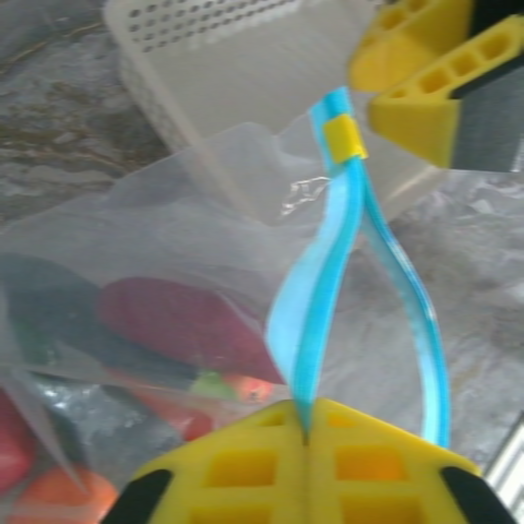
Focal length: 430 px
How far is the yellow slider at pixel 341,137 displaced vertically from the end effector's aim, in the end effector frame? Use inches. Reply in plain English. I'd say 2.1 inches up.
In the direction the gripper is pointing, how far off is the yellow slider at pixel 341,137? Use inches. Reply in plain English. Still 2.0 inches.
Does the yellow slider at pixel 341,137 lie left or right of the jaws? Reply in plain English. Should be right.
